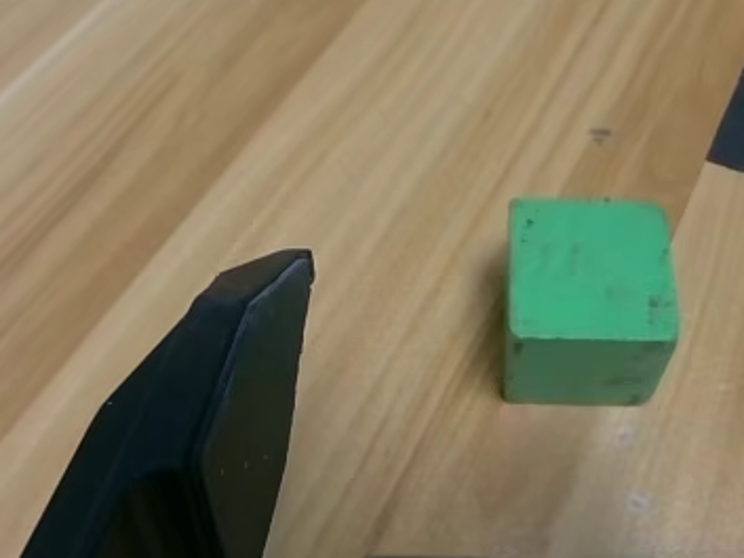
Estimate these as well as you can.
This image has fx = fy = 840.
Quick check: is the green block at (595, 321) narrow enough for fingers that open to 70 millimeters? Yes
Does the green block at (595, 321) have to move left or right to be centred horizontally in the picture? left
